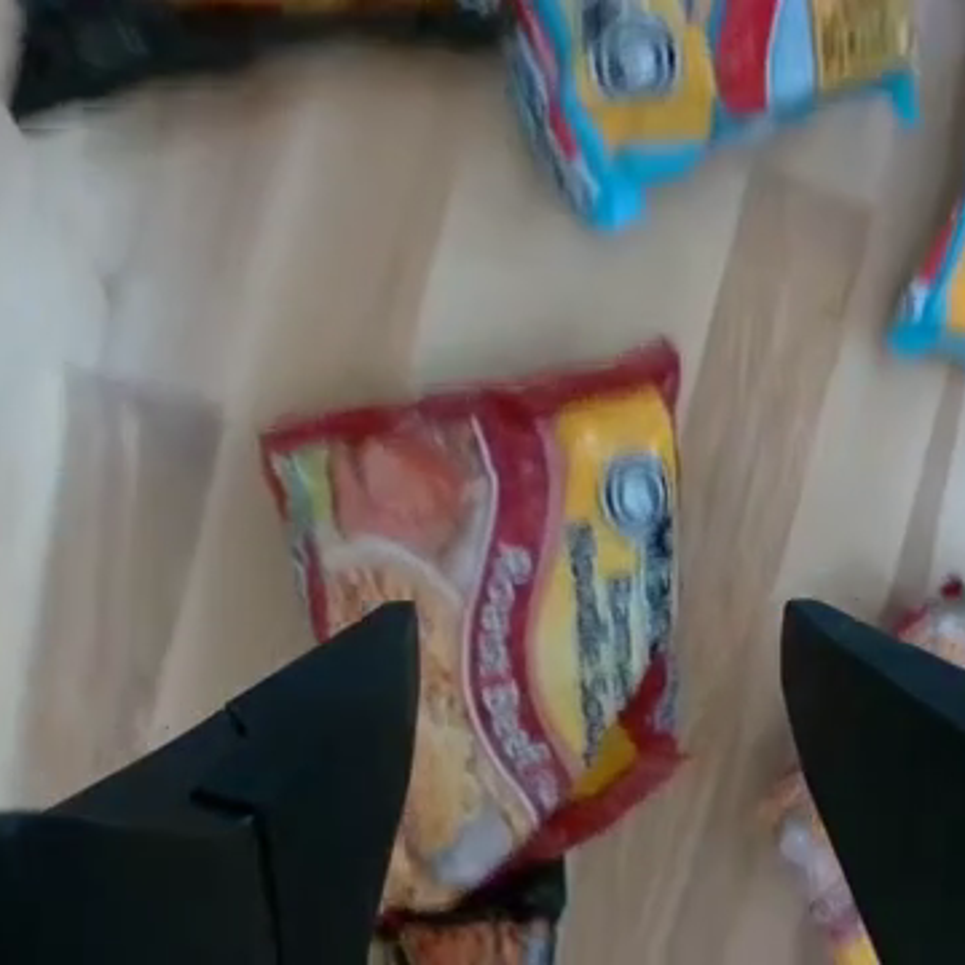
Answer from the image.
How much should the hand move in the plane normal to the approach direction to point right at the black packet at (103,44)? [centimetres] left: 10.2, then up: 8.3
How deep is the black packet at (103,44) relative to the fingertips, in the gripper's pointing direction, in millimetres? 115
